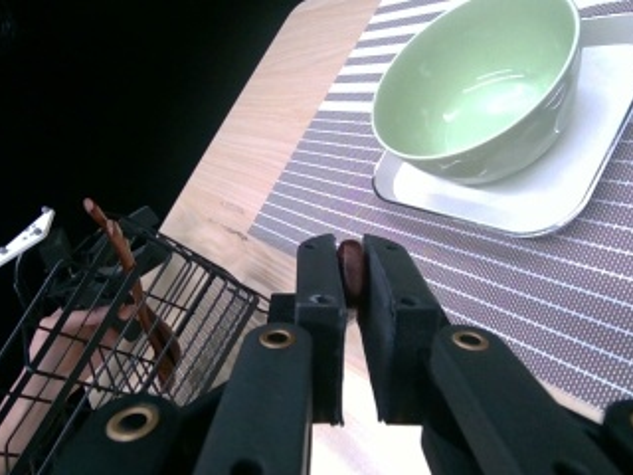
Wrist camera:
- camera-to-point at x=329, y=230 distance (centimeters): 37
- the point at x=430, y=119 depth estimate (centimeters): 31
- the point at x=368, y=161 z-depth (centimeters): 38
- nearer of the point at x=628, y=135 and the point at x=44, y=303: point at x=628, y=135
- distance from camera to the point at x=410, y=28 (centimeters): 43
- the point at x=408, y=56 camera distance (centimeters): 30
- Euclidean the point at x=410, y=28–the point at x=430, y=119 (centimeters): 17
